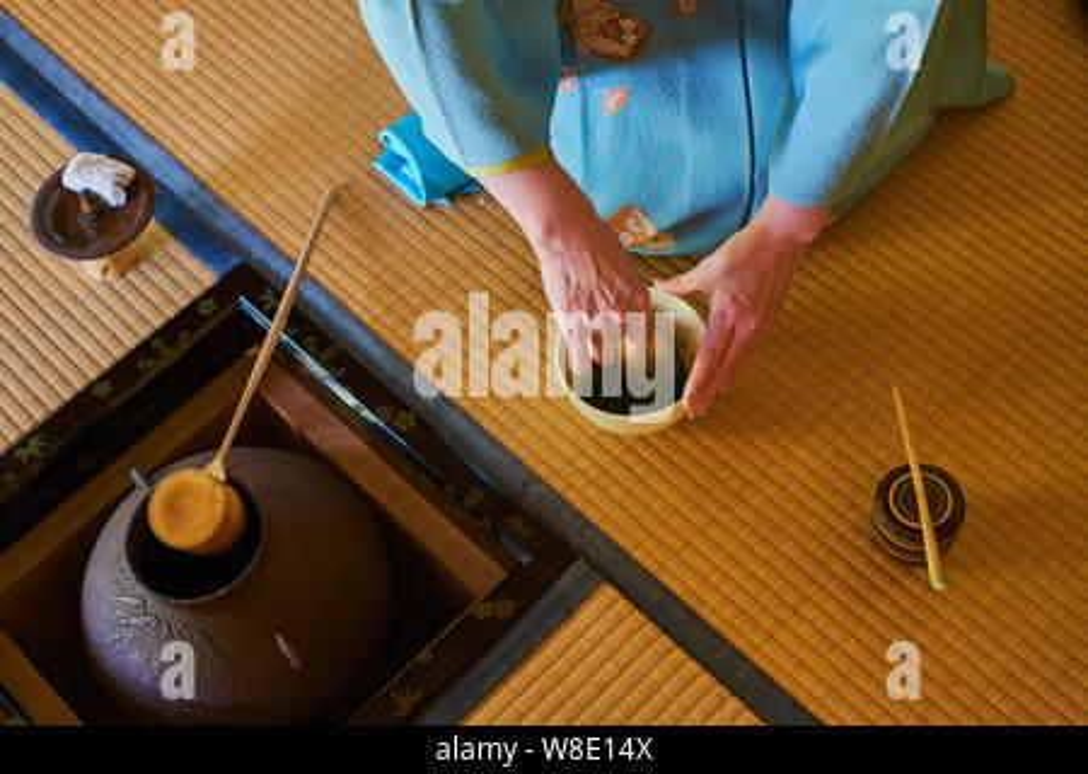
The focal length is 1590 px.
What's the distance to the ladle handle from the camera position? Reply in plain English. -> Approximately 1.44 m.
